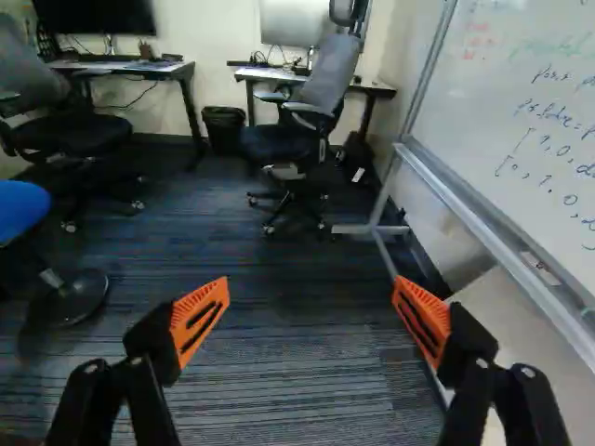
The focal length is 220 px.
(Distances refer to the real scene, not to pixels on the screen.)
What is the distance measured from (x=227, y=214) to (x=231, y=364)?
998 millimetres

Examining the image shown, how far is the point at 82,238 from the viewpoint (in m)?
1.30

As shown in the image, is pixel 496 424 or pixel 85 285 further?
pixel 85 285

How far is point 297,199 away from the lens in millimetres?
1709

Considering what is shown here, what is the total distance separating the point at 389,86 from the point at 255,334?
6.642 ft

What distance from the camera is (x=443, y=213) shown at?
3.980 ft

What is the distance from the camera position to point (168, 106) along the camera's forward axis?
6.949ft

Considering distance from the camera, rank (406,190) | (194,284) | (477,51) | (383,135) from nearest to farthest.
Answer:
(477,51), (194,284), (406,190), (383,135)

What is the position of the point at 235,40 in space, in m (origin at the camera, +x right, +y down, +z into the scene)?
(-0.584, -1.587, 1.814)

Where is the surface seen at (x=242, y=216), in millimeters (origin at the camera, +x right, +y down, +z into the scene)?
(-458, -108, 1584)

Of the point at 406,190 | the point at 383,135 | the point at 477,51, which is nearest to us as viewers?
the point at 477,51

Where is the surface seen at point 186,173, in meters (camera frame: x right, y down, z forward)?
(-1.053, -0.516, 1.942)

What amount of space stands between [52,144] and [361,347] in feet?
6.13

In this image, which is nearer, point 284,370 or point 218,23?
point 284,370

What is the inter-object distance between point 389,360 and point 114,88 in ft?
9.83

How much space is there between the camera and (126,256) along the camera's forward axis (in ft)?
4.06

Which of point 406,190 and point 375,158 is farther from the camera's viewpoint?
point 375,158

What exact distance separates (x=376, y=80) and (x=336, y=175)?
2.956 feet

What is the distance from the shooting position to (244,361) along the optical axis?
3.002ft

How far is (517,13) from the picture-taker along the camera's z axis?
53.8 centimetres

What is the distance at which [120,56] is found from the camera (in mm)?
1745

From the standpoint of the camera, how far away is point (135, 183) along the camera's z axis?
5.744 ft

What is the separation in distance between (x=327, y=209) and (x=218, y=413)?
53.76 inches
